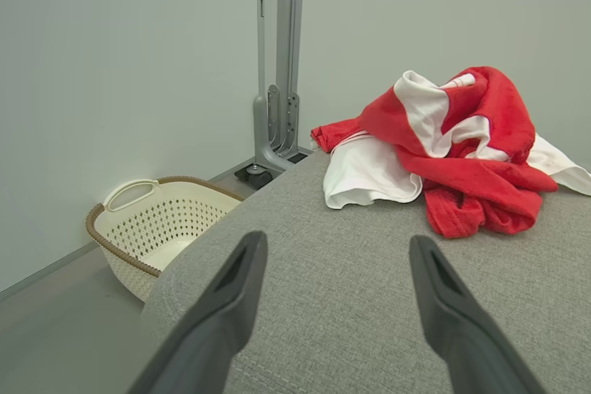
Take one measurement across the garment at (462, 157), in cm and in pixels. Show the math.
Physical span ≈ 13.3 cm
Edge pixels: (458, 76), (466, 235)
Apparent span = √((466 - 458)² + (235 - 76)²) = 159 px
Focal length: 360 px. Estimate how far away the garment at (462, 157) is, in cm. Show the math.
Distance = focal length × physical span / apparent span = 360 × 13.3 / 159 = 30.1 cm
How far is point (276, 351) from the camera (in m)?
0.221
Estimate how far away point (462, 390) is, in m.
0.069
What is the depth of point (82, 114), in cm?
53.4
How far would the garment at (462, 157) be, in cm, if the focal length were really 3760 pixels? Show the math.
Distance = focal length × physical span / apparent span = 3760 × 13.3 / 159 = 314.5 cm
